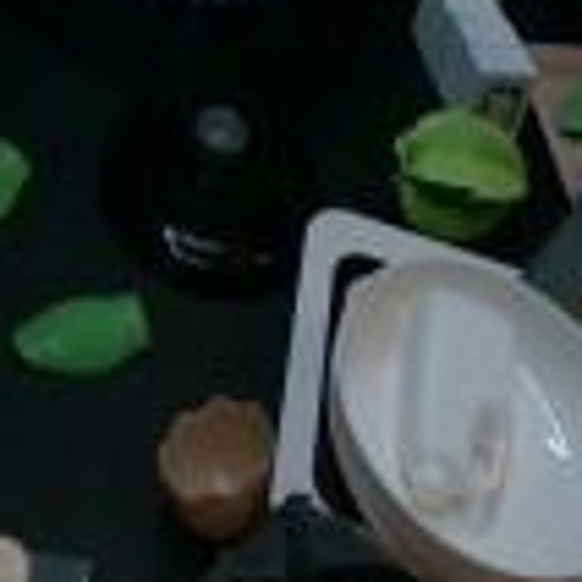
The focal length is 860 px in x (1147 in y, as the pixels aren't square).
With the spot at pixel (496, 326) as zero, what's the depth of the spot at pixel (546, 150), in m? Round it.

0.19 m.

how far away is the spot at pixel (30, 189) from the camera in this shot
Use m. Round it.

0.41 m.

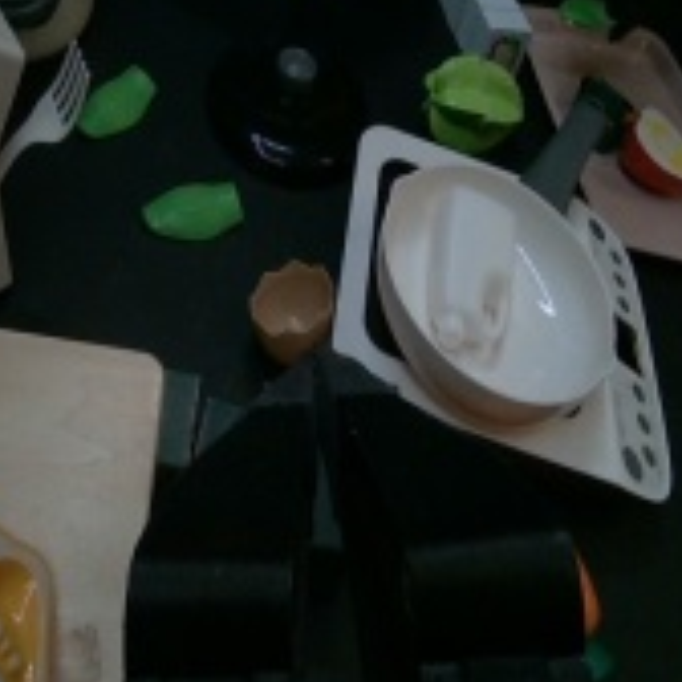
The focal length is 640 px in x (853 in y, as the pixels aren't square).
how far away is the spot at pixel (444, 18) from the camera in this shot
Use m. Round it.

0.53 m.

